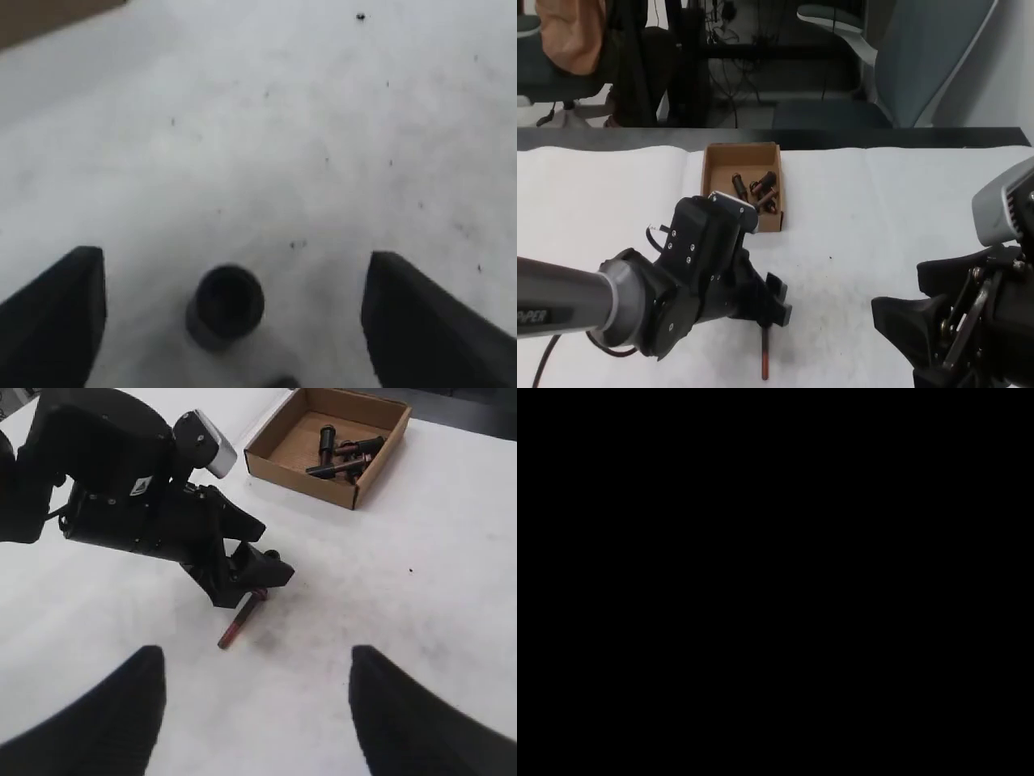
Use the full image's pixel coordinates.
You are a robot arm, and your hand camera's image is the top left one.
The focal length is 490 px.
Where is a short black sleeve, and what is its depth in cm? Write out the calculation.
Position in the image: (225, 305)
Edge pixels: (200, 284), (249, 333)
Size in the image = sqrt((249 - 200)^2 + (333 - 284)^2) = 69 px
Real size ≈ 1.7 cm
Depth = focal length * real size / size in the image = 490 * 1.7 / 69 = 12.1 cm
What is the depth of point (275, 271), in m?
0.160
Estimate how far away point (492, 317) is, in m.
0.165
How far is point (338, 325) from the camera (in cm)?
15.5
